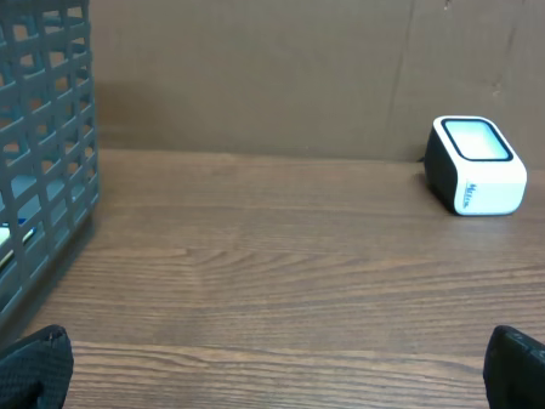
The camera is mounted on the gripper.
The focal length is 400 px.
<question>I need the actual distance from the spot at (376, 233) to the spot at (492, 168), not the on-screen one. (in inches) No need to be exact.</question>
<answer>approximately 6 inches</answer>
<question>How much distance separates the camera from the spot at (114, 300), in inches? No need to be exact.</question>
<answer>approximately 13 inches</answer>
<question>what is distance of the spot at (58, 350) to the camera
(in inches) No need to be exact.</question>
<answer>approximately 3 inches</answer>
